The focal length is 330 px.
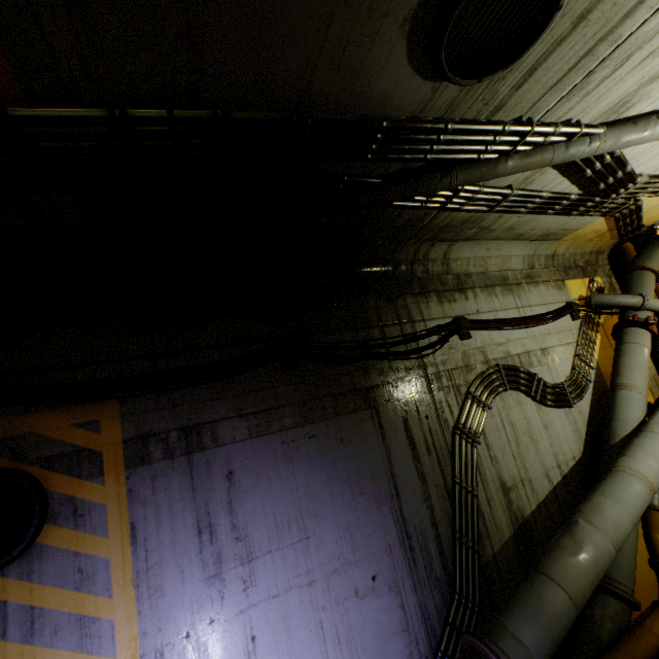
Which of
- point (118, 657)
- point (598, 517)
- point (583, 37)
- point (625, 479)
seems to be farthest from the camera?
point (625, 479)

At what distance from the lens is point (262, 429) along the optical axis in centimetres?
385

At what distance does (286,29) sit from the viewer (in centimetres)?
189

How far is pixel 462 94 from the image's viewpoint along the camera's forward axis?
8.55ft

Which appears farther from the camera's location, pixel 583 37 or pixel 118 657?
pixel 118 657

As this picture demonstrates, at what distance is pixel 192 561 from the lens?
326 cm

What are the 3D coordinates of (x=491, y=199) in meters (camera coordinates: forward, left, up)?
(4.10, -2.02, 1.62)

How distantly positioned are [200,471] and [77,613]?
4.63ft

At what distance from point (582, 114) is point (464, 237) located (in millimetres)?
2273

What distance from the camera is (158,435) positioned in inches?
136

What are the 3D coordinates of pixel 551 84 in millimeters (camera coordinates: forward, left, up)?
(2717, -1830, 2016)

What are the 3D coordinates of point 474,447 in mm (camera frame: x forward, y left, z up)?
(4766, -2092, -1705)

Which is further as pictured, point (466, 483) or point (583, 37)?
point (466, 483)

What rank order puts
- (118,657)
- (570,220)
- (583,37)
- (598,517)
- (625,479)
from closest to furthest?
(583,37) < (118,657) < (598,517) < (625,479) < (570,220)

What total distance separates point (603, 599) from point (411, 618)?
2.54 metres

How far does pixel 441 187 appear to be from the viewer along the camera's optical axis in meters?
3.31

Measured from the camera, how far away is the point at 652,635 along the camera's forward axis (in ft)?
12.2

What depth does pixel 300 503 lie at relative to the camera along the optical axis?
377 centimetres

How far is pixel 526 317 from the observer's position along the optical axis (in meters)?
6.00

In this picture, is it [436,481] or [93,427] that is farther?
[436,481]

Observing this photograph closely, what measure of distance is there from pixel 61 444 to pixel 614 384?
8.03 meters

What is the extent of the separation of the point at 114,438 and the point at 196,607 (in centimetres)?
181

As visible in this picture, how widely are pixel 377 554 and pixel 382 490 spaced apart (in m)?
0.69
